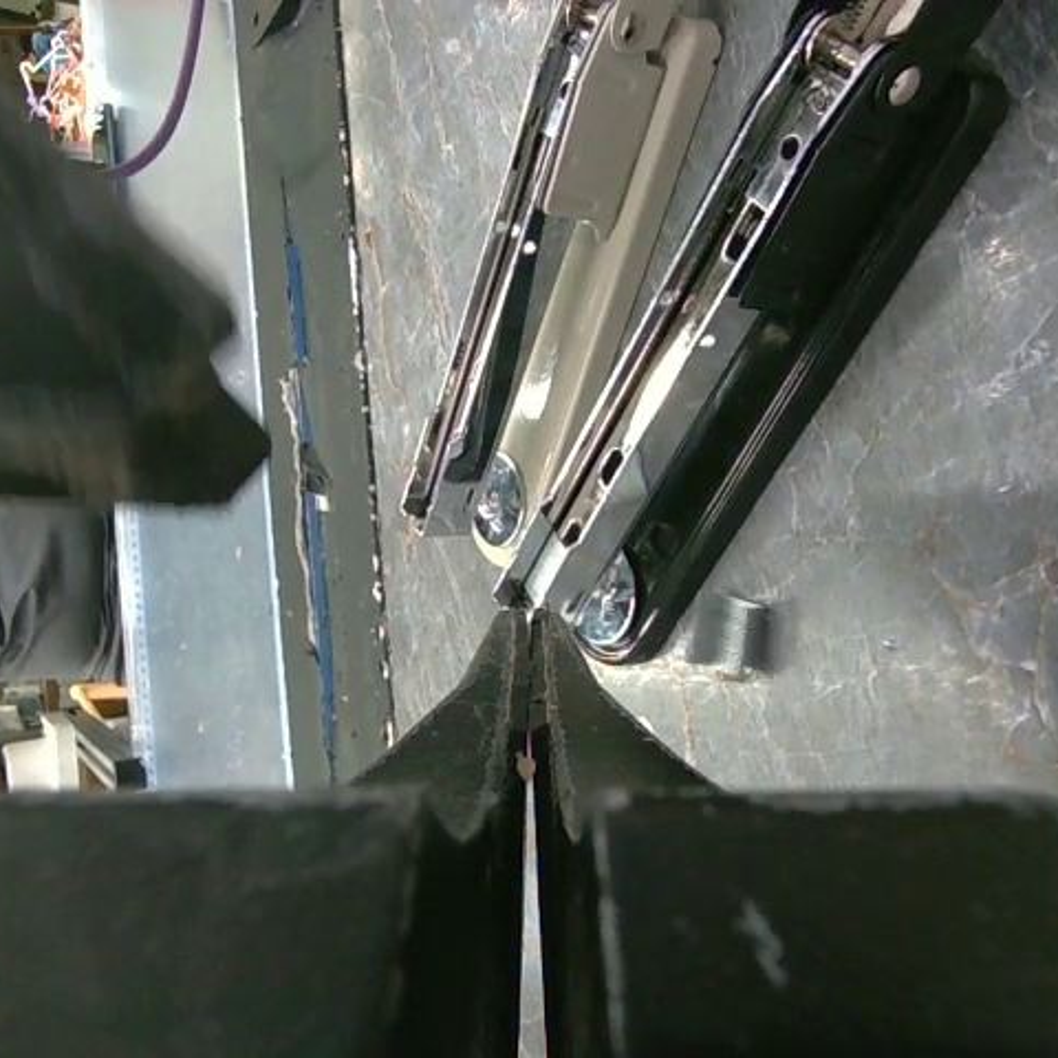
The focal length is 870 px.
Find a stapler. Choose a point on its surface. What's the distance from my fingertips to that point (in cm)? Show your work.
Where the fingertips would meet: pixel (527, 636), depth ≈ 14.9 cm
Stapler: pixel (876, 111), depth ≈ 13.4 cm
Forward = object depth - fingertip depth = 13.4 - 14.9 = -1.5 cm
Right of the fingertips ≈ 5.5 cm
Down from the fingertips ≈ -8.4 cm
Total distance = sqrt(forward^2 + right^2 + down^2) = sqrt((-1.5)^2 + 5.5^2 + (-8.4)^2) = 10.2 cm
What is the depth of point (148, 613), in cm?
69.6
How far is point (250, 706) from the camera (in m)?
0.488
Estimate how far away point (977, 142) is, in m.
0.142
